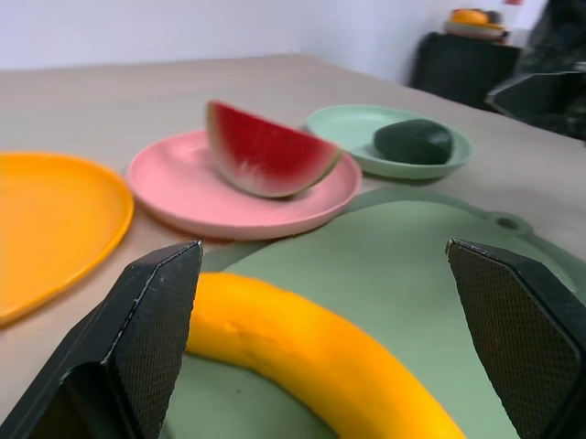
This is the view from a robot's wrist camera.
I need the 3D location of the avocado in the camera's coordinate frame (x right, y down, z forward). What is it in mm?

[128, -84, 376]

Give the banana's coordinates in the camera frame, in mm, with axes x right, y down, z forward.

[-20, 46, 161]

